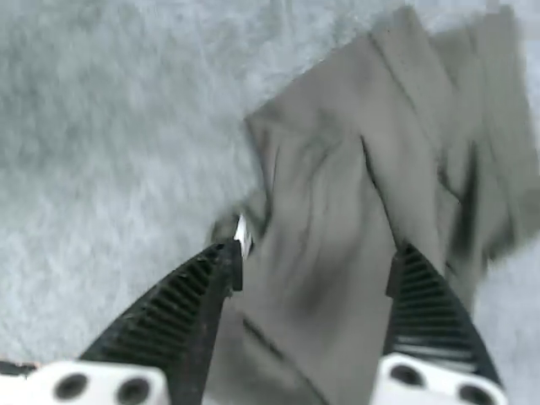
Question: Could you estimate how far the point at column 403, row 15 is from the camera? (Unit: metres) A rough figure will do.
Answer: ~0.16 m

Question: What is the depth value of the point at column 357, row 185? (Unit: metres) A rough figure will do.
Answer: ~0.18 m

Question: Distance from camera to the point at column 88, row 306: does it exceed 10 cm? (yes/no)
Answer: Yes

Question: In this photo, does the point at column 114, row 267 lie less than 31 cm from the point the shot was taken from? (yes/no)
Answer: Yes

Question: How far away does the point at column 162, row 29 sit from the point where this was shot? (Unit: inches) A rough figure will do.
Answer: ~6 in

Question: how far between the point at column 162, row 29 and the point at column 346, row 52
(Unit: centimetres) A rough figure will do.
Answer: ~8 cm

